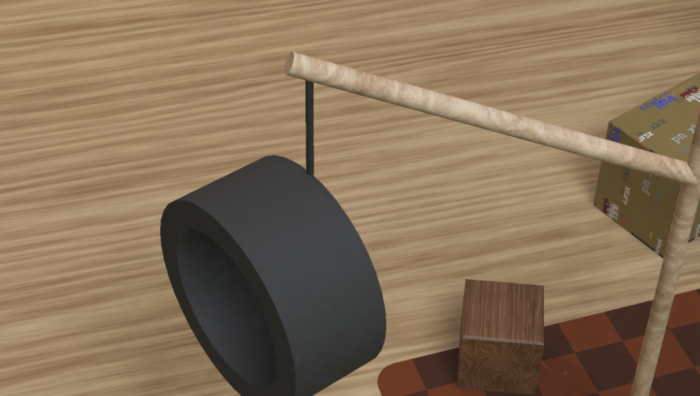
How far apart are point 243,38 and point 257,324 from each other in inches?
20.04

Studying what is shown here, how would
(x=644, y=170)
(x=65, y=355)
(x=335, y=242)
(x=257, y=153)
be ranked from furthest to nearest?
1. (x=257, y=153)
2. (x=65, y=355)
3. (x=644, y=170)
4. (x=335, y=242)

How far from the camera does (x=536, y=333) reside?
2.637ft

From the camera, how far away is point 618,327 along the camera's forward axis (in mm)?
874

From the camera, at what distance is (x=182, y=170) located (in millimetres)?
981

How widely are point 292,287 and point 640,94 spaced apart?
577mm

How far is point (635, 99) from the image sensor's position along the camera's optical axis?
1049 millimetres

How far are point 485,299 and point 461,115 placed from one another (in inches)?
11.14

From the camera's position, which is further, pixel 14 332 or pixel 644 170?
pixel 14 332

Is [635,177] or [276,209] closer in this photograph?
[276,209]

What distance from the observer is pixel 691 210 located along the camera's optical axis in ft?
2.023

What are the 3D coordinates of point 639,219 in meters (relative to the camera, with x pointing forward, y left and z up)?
(0.923, -0.197, -0.014)

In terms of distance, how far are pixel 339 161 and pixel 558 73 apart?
0.203 meters

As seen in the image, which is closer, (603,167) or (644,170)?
(644,170)

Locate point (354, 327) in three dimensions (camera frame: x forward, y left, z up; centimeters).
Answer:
(56.5, -0.2, -5.4)

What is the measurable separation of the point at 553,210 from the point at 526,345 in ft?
0.582

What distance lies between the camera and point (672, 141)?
0.891m

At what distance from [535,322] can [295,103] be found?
0.312 meters

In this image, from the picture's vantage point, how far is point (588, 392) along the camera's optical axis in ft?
2.737

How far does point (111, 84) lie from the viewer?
1.053m

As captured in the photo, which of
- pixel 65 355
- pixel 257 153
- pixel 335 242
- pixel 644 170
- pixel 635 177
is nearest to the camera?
pixel 335 242

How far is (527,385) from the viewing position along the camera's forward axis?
0.825 m

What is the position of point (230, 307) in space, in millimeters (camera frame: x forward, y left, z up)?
(629, 55, -51)
